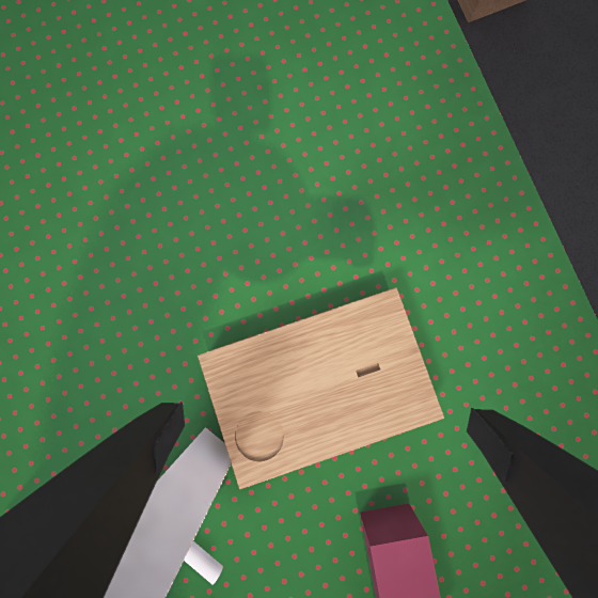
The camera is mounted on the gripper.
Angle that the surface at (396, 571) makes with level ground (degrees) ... 0
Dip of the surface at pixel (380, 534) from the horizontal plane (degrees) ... 90
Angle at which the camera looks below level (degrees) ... 86
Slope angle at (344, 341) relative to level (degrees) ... 0
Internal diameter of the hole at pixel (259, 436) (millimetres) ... 34
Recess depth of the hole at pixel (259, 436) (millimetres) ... 3
